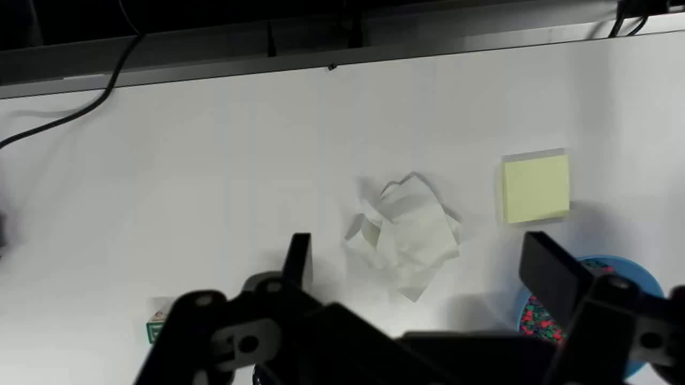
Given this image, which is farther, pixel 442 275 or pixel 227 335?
pixel 442 275

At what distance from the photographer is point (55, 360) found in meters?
0.561

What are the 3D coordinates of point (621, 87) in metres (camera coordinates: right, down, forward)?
(0.337, -0.131, 0.477)

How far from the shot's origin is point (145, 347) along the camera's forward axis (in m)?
0.553

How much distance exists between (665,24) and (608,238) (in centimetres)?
26.9

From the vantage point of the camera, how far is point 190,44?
75.5 centimetres

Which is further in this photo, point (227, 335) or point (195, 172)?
point (195, 172)

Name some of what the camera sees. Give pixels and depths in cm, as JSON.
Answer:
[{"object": "paper towel", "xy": [415, 230], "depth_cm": 50.8}, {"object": "worktop", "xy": [214, 160], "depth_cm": 49.5}]

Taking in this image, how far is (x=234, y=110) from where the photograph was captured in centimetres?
48.2

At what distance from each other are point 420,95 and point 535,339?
41.4 centimetres

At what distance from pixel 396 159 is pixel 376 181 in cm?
3.7

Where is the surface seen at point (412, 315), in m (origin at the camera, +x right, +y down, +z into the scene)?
(0.095, 0.166, 0.540)

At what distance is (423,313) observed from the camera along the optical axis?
0.539 metres

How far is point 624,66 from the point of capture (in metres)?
0.472

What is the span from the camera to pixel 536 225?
510 millimetres

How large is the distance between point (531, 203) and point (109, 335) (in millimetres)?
600

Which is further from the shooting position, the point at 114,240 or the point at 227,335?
the point at 114,240

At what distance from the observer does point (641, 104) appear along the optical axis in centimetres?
48.0
